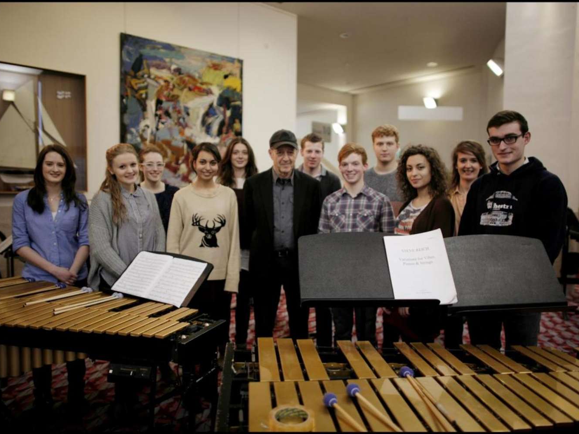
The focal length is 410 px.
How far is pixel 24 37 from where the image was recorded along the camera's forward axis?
4420 millimetres

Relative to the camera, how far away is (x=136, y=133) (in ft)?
16.9

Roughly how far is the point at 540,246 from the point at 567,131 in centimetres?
353

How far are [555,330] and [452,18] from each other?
17.6 feet

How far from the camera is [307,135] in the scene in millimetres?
3949

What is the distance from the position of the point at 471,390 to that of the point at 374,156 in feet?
36.8

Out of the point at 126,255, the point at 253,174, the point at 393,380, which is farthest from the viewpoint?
the point at 253,174

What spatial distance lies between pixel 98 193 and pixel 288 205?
137 centimetres

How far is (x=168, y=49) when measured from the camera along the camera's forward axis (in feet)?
17.8

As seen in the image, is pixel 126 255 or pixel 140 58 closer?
pixel 126 255

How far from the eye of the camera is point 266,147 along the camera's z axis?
661cm

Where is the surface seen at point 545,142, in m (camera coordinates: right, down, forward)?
(2.98, -0.87, 4.78)

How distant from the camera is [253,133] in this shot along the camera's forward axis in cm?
639

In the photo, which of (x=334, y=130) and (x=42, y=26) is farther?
(x=334, y=130)

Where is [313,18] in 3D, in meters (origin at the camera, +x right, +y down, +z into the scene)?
(0.42, -3.44, 7.04)

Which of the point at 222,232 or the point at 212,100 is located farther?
the point at 212,100

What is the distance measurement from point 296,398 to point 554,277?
1.34 metres

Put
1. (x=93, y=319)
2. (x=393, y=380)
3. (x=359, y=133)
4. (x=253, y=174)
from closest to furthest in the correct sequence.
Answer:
(x=393, y=380) → (x=93, y=319) → (x=253, y=174) → (x=359, y=133)

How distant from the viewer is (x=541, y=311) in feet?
5.98

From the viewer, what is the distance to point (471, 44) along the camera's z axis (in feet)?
27.3

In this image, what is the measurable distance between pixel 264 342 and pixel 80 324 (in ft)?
2.78

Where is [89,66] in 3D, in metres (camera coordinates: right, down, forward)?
(-2.38, -1.80, 4.84)

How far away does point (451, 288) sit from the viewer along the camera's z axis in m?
1.79
